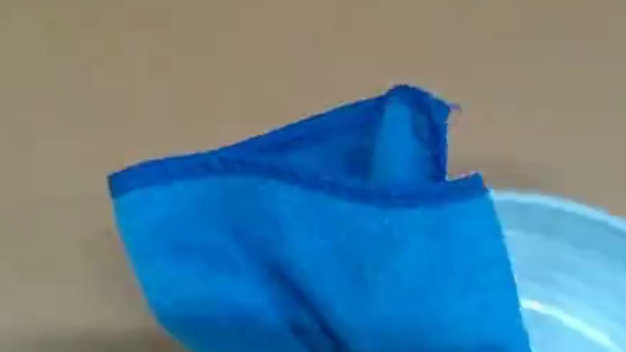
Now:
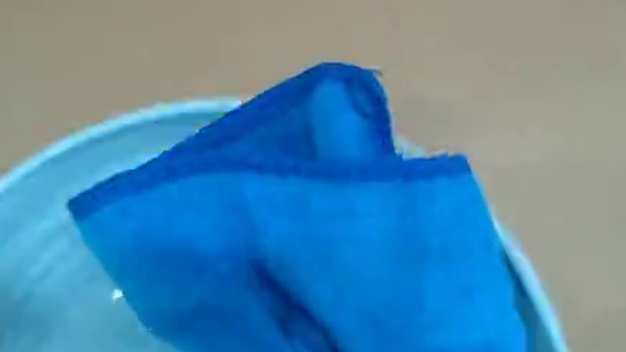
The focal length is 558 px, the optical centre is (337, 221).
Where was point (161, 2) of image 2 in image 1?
[457, 97]
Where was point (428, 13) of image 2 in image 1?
out of view
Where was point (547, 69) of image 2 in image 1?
out of view
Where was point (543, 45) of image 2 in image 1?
out of view
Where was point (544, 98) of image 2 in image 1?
out of view
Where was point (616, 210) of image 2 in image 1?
out of view
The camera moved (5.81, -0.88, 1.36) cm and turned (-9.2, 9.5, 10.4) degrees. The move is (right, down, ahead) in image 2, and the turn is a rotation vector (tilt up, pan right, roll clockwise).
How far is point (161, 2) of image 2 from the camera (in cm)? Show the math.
Same point in image 1: (457, 97)
Lens distortion: small
With the camera's turn undone = (457, 97) rotated by (9.2, -9.5, -10.4) degrees = (333, -10)
Parallax in x = 333 − 161 = 172 px
Pixels from centre = 333 − 337 = -4 px
Depth = (focal length × move right − pixels from centre × move ahead) ÷ parallax = (558 × 5.81 − (-4) × 1.36) ÷ 172 = (3241.98 − (-5.44)) ÷ 172 = 3247.42 ÷ 172 = 18.9 cm
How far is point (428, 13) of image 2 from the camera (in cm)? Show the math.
Same point in image 1: out of view, so can't triangulate
Depth ≈ 19.9 cm
